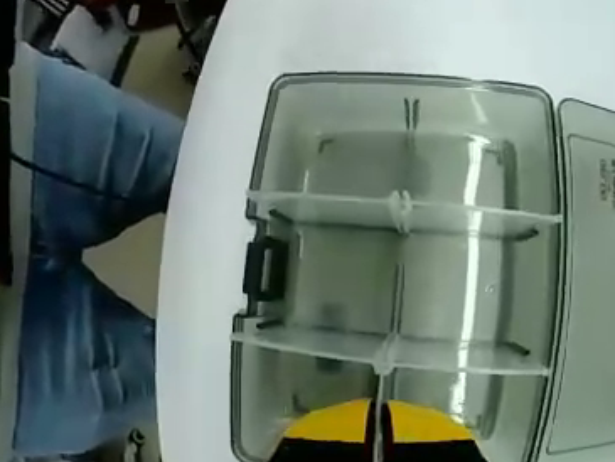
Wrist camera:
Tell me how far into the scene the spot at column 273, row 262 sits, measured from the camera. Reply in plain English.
Somewhere near 14.8 cm.
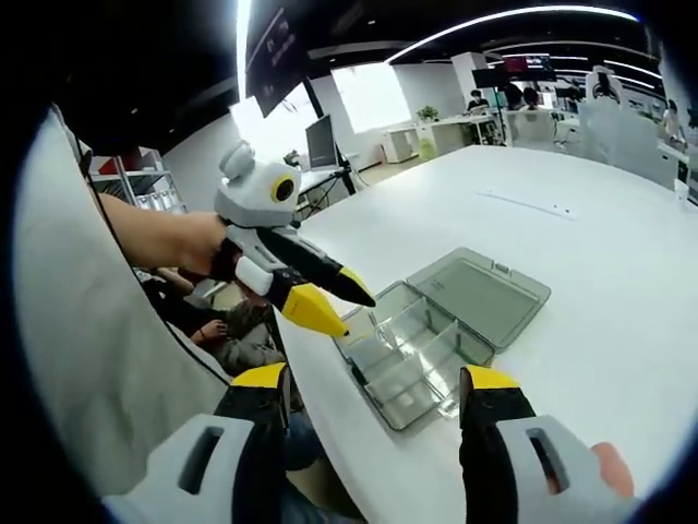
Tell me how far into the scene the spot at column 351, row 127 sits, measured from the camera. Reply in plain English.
Somewhere near 395.6 cm.
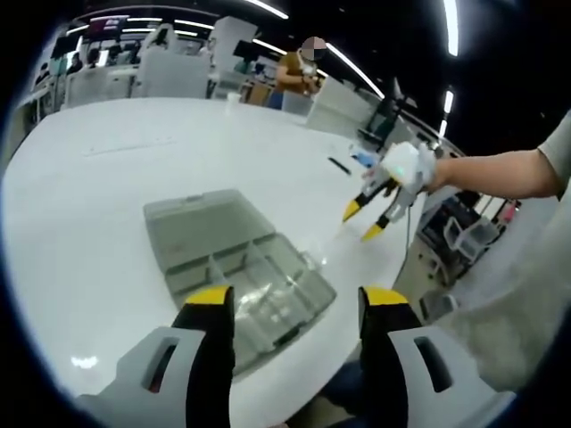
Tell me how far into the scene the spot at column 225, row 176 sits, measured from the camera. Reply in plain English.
Somewhere near 38.5 cm.
